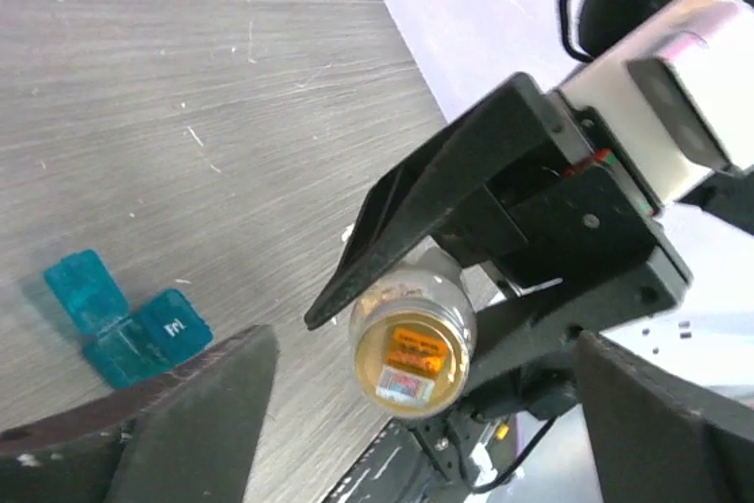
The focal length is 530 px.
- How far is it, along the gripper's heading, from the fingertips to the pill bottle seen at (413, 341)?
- Approx. 1.2 centimeters
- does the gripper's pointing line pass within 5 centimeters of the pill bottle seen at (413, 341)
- Yes
